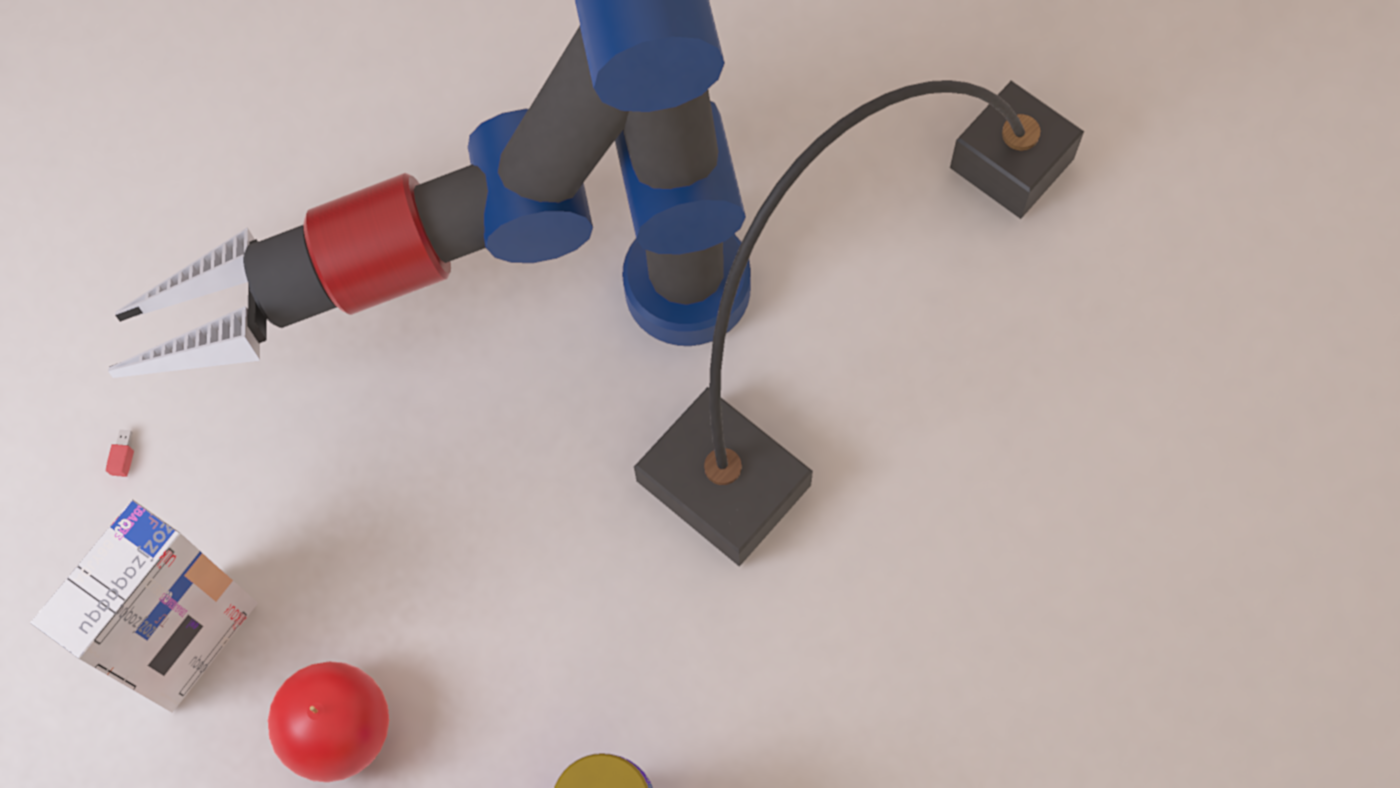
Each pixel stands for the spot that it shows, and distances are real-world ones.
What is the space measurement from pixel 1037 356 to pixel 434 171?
468 millimetres

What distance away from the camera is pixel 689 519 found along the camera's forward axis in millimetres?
1159

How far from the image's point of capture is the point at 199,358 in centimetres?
108.6

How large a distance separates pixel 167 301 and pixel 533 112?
0.315 meters

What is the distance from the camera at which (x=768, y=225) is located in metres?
1.258

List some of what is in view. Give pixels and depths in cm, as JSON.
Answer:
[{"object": "plug", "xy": [120, 455], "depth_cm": 119.3}]

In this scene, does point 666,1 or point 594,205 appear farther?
point 594,205

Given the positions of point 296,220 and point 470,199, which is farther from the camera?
point 296,220

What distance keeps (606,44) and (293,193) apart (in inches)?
18.96

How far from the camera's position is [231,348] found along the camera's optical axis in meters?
1.077

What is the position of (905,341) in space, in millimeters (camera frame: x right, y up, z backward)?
(148, 38, -1222)

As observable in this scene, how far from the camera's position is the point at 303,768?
1071 millimetres

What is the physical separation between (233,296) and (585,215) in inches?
12.52

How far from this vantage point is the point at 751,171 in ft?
4.181

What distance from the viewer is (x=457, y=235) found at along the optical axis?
1.093 metres

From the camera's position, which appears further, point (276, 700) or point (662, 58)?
point (276, 700)

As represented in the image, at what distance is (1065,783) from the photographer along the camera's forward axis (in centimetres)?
110.8

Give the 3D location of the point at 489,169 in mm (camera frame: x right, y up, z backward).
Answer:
(-134, 143, -1086)
